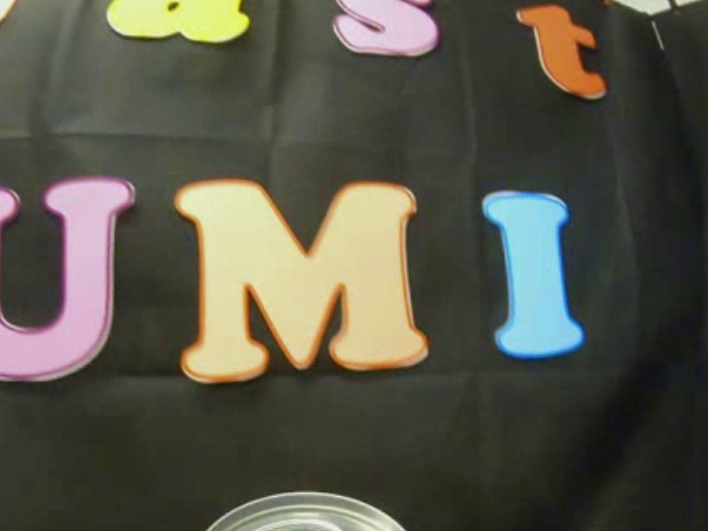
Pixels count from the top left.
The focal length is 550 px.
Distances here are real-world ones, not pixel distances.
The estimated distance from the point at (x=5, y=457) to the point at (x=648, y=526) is 0.994 metres.
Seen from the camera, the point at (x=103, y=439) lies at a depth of 0.582 metres.
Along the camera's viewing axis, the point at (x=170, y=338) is 0.629 metres out.
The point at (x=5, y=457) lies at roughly 0.540 metres from the camera.
